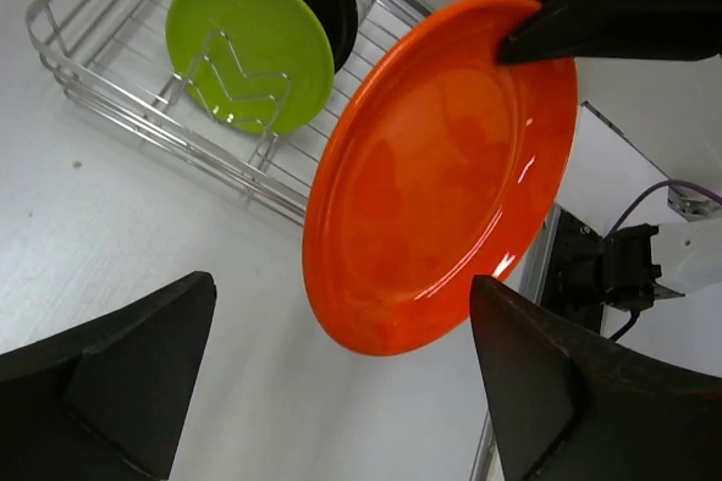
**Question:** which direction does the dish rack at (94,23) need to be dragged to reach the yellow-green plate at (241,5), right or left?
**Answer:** Right

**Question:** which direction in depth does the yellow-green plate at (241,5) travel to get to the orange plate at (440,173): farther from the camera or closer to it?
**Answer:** Closer

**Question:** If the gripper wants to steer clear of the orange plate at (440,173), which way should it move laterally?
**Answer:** Left

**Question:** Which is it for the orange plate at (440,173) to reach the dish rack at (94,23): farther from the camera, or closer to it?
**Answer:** Farther

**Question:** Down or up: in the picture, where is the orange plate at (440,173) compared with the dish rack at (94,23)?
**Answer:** Down

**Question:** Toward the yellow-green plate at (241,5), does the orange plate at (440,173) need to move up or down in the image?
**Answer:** Up

